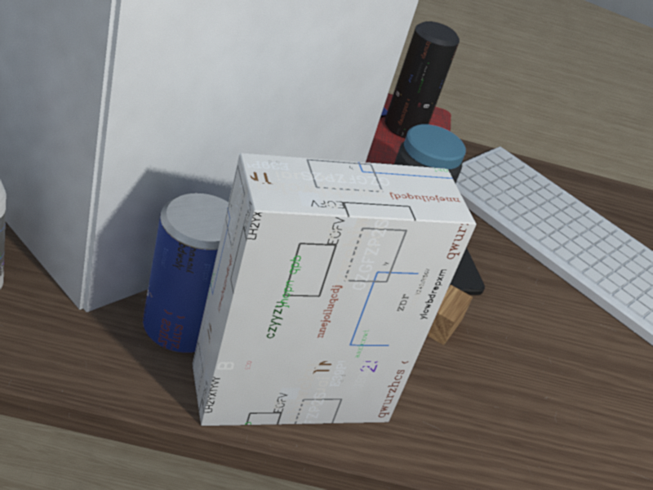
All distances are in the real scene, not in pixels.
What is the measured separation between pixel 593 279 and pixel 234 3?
19.46 inches

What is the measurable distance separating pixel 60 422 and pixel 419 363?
309 millimetres

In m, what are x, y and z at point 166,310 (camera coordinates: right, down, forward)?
(-0.126, 0.052, 0.722)

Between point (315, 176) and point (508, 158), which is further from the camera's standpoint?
point (508, 158)

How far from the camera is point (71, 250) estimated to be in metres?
0.740

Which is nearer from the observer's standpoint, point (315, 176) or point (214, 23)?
point (315, 176)

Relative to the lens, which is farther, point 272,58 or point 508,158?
point 508,158

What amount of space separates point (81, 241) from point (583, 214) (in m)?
0.584

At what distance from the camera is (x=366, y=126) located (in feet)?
2.883

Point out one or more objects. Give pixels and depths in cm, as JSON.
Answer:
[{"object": "keyboard", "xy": [562, 236], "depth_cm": 99.3}, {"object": "can", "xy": [421, 77], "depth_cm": 104.8}]

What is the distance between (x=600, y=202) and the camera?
1101 mm

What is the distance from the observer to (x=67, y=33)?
2.112 ft

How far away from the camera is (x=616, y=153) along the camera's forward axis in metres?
3.080

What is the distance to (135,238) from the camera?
0.746 meters

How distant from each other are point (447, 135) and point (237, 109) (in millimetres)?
286

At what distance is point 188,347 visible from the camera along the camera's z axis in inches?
29.32

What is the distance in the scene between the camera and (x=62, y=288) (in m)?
0.775

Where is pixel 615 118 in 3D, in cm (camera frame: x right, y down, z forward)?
(104.0, -45.7, 328.8)
